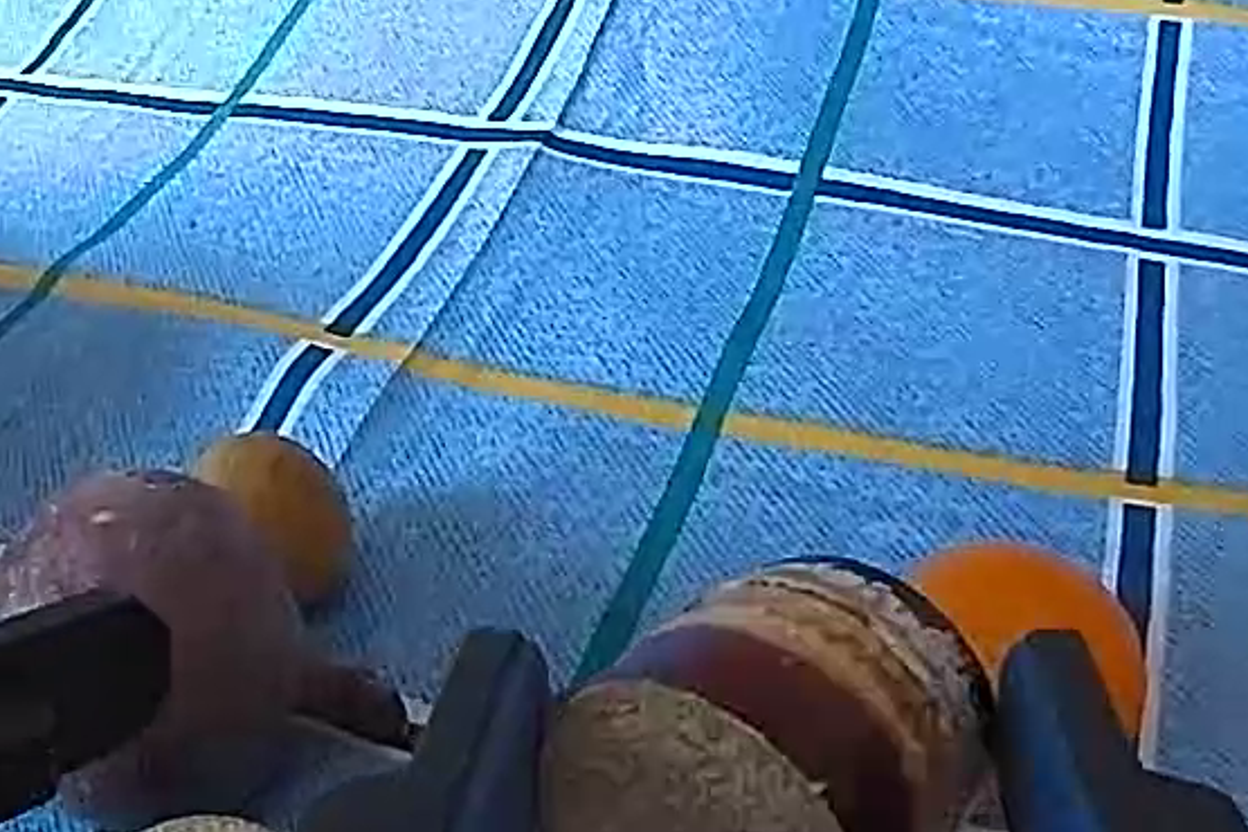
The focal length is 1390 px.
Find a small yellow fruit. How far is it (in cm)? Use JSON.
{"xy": [277, 480], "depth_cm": 20.3}
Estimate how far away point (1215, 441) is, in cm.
24.3
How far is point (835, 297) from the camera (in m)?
0.278
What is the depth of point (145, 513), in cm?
16.3
